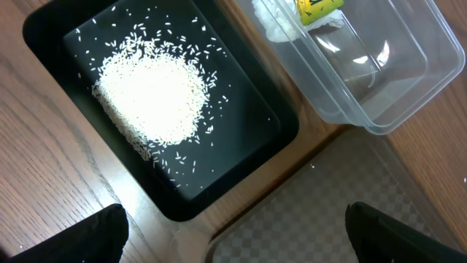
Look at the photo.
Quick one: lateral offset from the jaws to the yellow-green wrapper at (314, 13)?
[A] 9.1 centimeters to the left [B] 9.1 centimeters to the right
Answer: [B]
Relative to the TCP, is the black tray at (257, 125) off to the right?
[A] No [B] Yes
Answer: [B]
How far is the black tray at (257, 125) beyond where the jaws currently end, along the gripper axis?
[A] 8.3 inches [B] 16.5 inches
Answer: [A]
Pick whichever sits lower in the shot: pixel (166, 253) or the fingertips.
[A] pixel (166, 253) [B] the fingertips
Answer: [A]
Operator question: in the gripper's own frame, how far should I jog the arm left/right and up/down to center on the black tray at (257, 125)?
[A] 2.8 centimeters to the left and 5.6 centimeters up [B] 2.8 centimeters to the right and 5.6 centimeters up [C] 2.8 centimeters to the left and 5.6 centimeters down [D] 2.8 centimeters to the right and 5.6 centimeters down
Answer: [D]
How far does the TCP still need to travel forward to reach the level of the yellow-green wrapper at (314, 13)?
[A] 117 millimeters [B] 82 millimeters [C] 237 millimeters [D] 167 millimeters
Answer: [C]
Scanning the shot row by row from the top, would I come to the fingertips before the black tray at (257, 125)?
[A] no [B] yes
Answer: [A]
